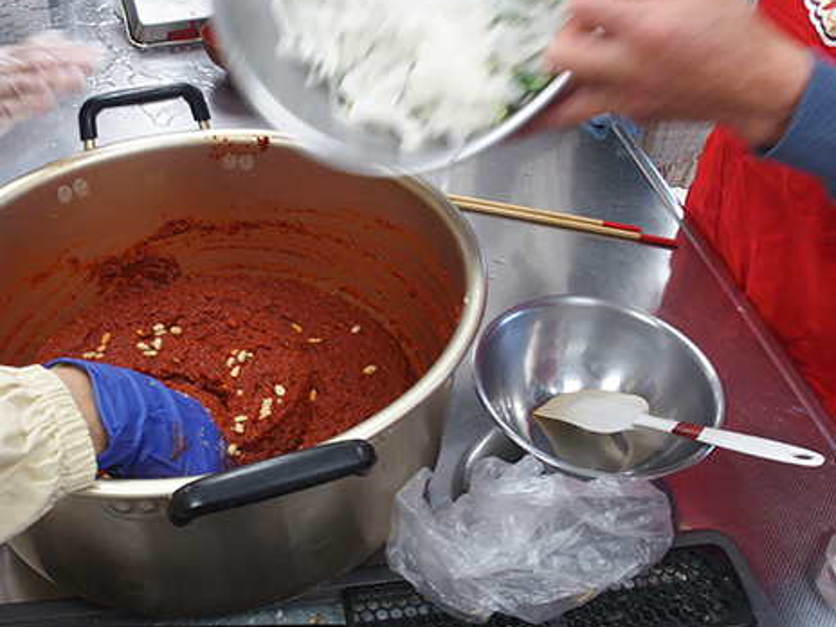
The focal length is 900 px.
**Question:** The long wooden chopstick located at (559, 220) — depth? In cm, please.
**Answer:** Roughly 84.9cm

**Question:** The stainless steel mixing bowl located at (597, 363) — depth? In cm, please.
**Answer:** Roughly 69.0cm

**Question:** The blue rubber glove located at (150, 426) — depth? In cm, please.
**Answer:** Roughly 51.2cm

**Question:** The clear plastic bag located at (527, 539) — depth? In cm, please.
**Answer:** Roughly 55.4cm

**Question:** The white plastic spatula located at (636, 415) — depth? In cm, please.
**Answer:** Roughly 61.0cm

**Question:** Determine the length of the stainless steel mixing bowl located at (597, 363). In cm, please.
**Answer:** Roughly 19.2cm

